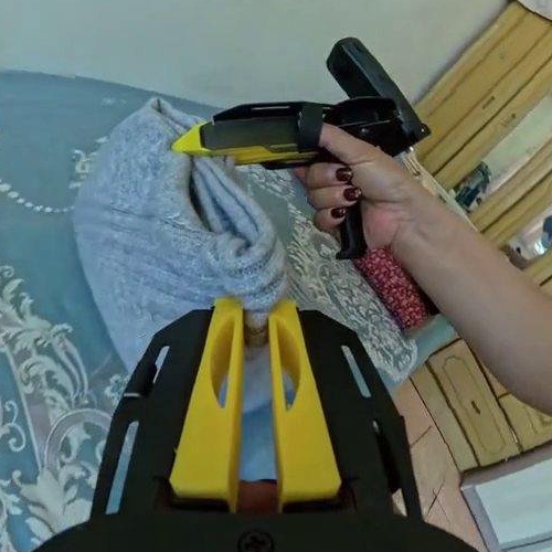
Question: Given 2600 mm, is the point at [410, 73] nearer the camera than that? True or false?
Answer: true

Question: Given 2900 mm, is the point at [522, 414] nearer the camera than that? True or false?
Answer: true

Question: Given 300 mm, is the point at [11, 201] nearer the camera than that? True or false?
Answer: false

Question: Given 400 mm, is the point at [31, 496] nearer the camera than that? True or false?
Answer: true

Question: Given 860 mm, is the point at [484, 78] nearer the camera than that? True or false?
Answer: false

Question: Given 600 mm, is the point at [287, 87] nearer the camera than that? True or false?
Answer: false

